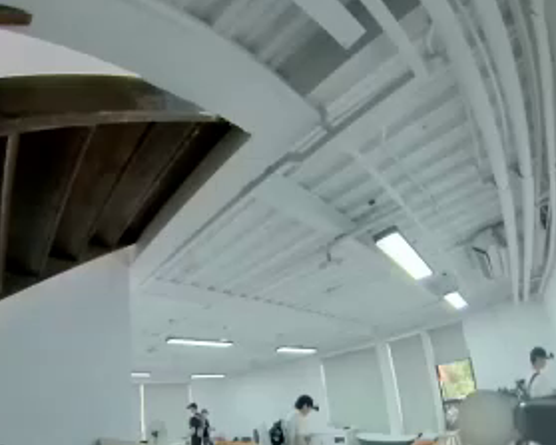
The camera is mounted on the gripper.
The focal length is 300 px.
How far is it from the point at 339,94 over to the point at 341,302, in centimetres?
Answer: 351.5
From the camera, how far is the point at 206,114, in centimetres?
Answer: 124.2
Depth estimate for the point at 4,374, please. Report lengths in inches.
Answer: 39.6
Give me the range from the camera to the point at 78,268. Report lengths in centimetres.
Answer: 168.2
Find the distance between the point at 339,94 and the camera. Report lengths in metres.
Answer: 1.431
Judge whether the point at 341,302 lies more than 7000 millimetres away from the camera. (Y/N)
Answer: N
